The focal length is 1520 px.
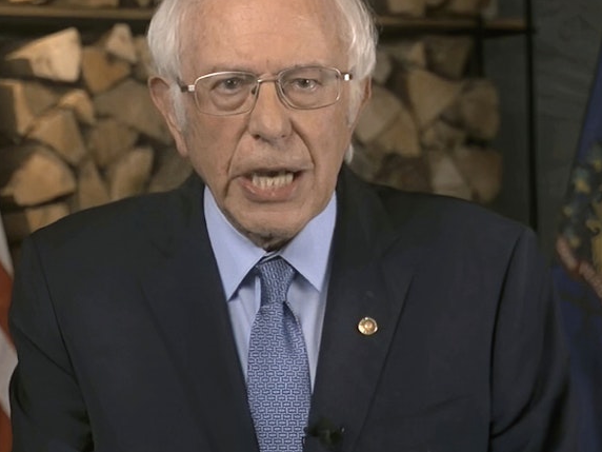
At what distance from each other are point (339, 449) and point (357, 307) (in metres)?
0.18

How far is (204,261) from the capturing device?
73.0 inches

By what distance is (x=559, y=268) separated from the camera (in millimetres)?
3276

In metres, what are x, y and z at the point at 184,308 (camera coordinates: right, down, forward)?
(-0.14, 0.10, 1.83)

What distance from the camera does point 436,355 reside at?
1.81 meters

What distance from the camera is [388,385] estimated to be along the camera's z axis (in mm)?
1797

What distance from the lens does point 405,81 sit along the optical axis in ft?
12.3

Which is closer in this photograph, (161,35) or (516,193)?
(161,35)

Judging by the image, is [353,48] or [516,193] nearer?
[353,48]

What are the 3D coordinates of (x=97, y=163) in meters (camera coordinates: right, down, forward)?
(-0.44, -0.14, 3.30)

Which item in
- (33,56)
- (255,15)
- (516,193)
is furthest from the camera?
(516,193)

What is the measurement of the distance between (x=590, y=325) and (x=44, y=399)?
1.70 metres

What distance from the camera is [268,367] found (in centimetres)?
179

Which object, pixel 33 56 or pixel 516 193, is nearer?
pixel 33 56

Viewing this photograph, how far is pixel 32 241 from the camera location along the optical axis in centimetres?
192

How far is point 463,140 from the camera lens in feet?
12.8

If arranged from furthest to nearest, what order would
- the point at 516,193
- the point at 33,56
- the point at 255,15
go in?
the point at 516,193, the point at 33,56, the point at 255,15

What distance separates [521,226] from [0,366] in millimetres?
1424

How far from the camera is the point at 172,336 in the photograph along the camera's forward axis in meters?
1.82

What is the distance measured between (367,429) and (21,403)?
1.36 ft

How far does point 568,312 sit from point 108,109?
108cm

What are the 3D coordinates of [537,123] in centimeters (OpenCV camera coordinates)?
(61, -26, 395)

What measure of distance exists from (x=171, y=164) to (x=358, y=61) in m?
1.65
